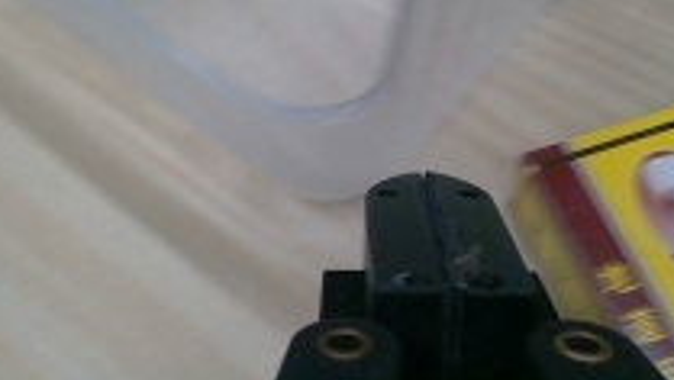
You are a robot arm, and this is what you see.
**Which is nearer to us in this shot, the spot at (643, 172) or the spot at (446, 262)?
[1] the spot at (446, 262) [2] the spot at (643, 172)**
1

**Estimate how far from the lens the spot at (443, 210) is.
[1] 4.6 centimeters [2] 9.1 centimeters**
2

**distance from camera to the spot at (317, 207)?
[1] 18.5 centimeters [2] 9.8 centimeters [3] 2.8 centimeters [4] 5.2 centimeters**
1

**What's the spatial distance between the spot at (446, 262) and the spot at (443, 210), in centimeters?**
1.2 centimeters

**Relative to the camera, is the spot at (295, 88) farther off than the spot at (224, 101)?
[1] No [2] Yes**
2

